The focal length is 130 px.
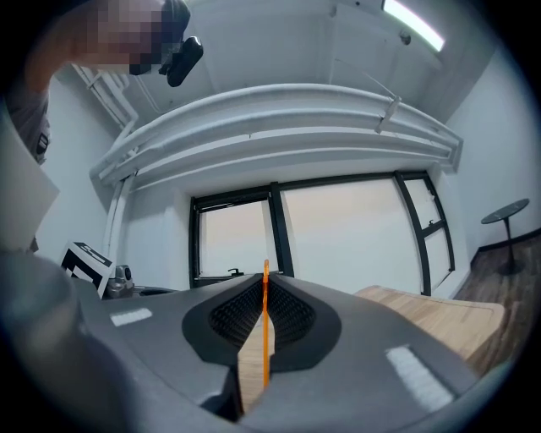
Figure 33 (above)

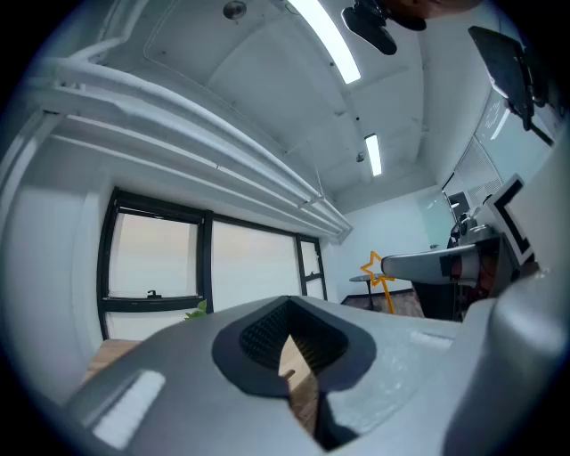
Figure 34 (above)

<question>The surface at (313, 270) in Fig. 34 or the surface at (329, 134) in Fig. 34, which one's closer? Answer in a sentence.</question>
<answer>It looks like the surface at (329, 134) in Fig. 34 is nearer.</answer>
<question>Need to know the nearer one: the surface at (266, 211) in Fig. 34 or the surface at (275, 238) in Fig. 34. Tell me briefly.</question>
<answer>Should be the surface at (266, 211) in Fig. 34.</answer>
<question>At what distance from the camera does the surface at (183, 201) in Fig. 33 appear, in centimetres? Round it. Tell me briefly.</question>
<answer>About 112 centimetres.</answer>
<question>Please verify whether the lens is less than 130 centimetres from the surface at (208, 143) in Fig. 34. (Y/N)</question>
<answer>Y</answer>
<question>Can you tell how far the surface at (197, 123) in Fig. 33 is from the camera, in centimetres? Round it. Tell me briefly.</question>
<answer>Looks like 76 centimetres.</answer>
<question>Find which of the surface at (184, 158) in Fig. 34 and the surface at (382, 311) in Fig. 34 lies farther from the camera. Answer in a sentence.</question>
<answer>The surface at (382, 311) in Fig. 34 lies farther out.</answer>
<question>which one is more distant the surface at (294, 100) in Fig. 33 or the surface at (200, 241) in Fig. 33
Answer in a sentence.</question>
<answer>It would be the surface at (200, 241) in Fig. 33.</answer>
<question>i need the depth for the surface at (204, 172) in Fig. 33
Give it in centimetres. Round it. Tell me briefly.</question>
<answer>Approximately 107 centimetres.</answer>
